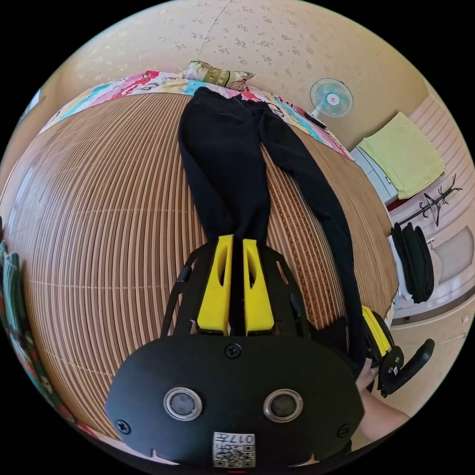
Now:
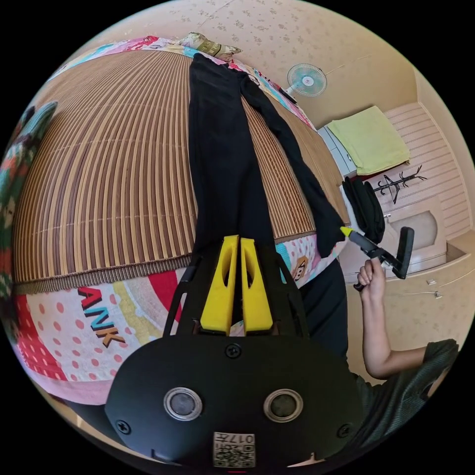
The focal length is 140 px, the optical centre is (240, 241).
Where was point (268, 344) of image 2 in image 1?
on the gripper
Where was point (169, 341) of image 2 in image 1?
on the gripper
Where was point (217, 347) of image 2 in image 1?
on the gripper
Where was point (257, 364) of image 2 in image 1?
on the gripper
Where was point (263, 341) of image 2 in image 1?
on the gripper
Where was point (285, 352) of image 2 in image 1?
on the gripper
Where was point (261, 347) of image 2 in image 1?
on the gripper
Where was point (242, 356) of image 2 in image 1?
on the gripper
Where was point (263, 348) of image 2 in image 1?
on the gripper
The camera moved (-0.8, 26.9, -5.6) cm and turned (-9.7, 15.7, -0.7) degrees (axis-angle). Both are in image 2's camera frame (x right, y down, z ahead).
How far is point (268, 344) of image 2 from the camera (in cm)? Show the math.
In image 1: it moves with the camera, so can't triangulate
Depth by eye ≈ 4.8 cm
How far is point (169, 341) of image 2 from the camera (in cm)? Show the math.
In image 1: it moves with the camera, so can't triangulate
Depth by eye ≈ 4.7 cm
